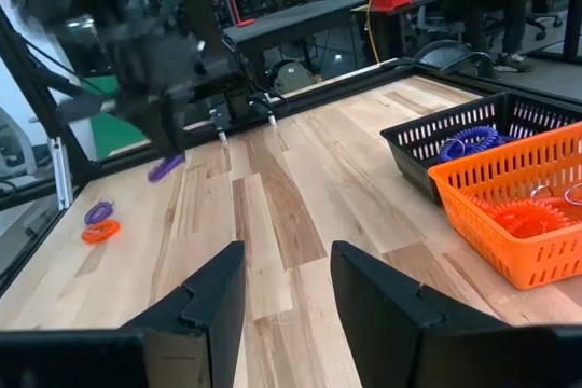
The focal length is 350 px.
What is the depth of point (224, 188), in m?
0.525
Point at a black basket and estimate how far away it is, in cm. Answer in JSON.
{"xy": [521, 116], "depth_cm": 37.9}
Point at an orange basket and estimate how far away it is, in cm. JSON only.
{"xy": [552, 160], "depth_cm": 30.4}
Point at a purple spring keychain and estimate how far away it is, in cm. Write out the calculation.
Pixel: (99, 211)
Opposite edges: (86, 222), (111, 204)
Apparent size = √((111 − 86)² + (222 − 204)²) = 31 px
Real size ≈ 4.7 cm
Distance from the camera = focal length × real size / apparent size = 350 × 4.7 / 31 = 53.1 cm
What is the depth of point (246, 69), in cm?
68.8
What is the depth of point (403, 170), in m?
0.391
